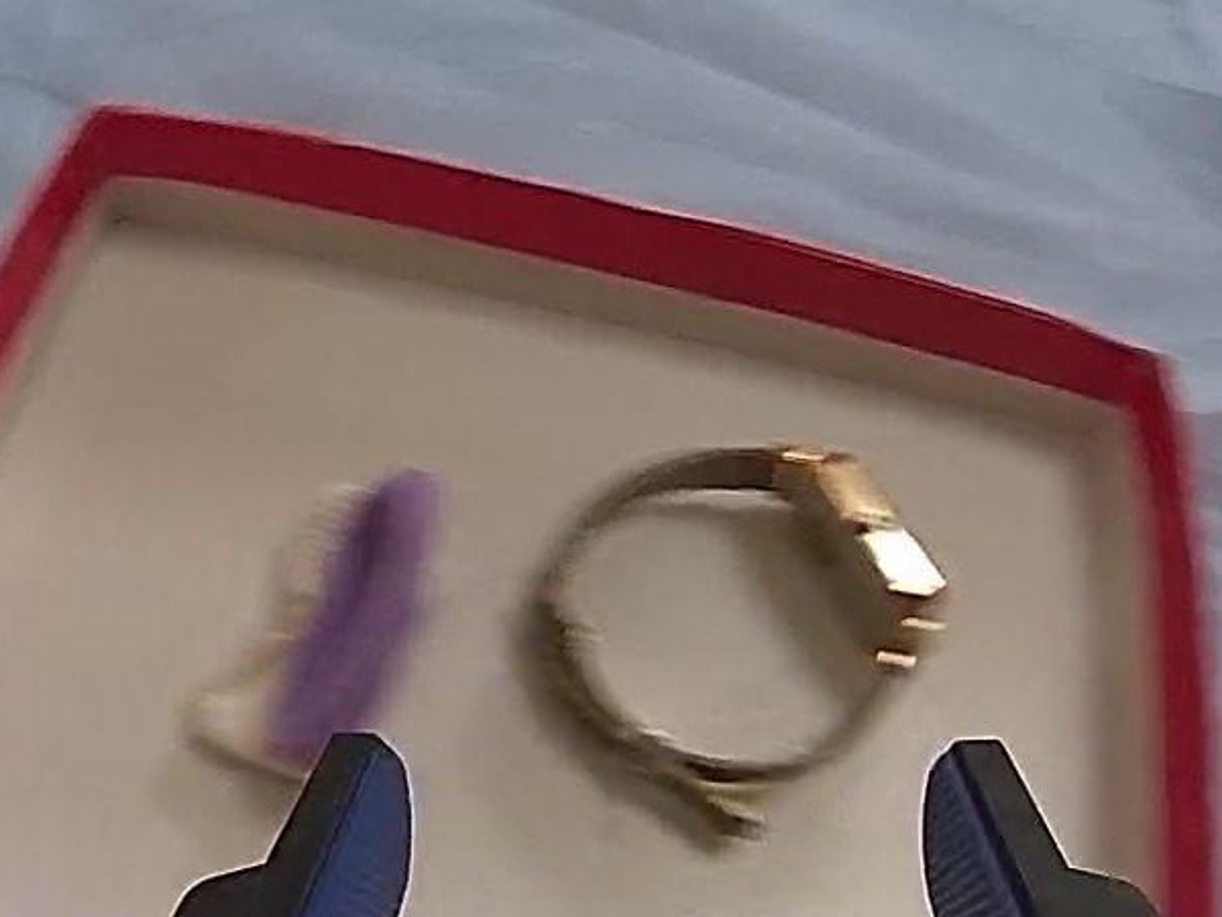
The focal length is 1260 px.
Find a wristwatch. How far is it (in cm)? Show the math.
Location: (886, 583)
Edge pixels: (601, 741), (865, 472)
Size in the image = √((865 − 601)² + (741 − 472)²) = 377 px
Real size ≈ 6.1 cm
Depth = focal length × real size / size in the image = 1260 × 6.1 / 377 = 20.4 cm
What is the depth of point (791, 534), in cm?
22.2
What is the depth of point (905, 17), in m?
0.30
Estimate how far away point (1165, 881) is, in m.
0.19
